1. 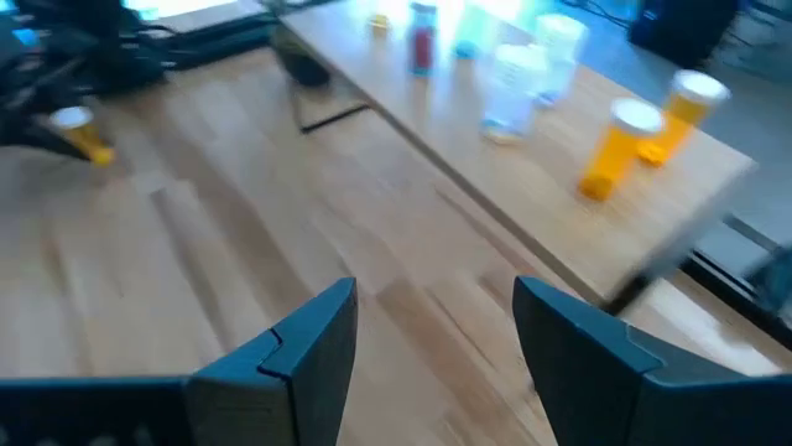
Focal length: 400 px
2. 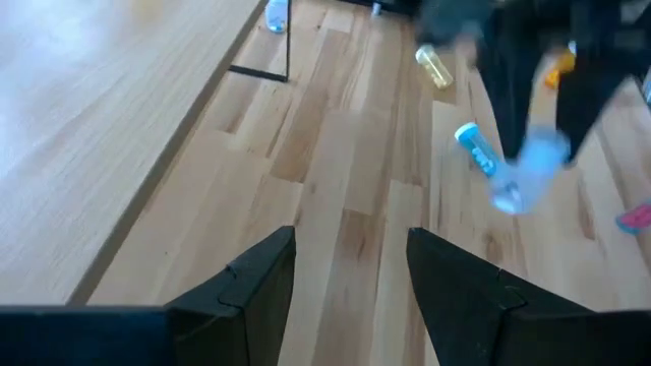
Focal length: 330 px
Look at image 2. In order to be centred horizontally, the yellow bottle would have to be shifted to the left.
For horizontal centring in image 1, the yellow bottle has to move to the left.
